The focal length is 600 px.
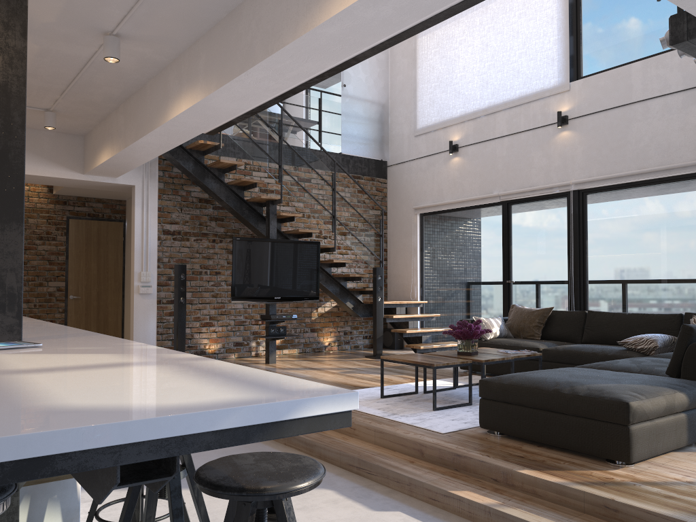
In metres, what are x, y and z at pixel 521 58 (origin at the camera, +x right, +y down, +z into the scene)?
(2.16, -2.64, 7.51)

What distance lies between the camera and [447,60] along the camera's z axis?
28.0 ft

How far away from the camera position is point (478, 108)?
807 centimetres

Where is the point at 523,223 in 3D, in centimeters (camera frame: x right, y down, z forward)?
(220, -58, 756)

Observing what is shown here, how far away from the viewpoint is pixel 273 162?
286 inches

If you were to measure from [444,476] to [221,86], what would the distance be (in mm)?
2738

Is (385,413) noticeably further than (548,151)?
No

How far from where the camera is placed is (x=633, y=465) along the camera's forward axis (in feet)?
10.2

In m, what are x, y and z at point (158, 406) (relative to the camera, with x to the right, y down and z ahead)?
(-0.33, 0.24, 1.06)

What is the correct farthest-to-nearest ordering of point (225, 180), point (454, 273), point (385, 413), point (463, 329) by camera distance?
point (454, 273) > point (225, 180) > point (463, 329) > point (385, 413)

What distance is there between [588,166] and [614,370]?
3.28 meters

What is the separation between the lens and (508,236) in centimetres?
773

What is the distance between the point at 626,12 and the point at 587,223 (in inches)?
90.5

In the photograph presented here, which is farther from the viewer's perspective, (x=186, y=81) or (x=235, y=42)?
(x=186, y=81)

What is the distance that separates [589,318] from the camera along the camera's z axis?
6.19 meters

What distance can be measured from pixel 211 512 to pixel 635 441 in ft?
7.10

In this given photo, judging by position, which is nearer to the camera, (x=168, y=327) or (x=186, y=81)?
(x=186, y=81)

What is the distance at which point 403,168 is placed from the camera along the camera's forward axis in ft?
30.5

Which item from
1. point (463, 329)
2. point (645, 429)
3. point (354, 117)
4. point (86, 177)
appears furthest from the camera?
point (354, 117)

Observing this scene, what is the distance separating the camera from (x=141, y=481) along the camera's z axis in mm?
998

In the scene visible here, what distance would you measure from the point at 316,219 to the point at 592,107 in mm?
3932

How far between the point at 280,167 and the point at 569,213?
3.46 meters

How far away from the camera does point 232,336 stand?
7935 mm
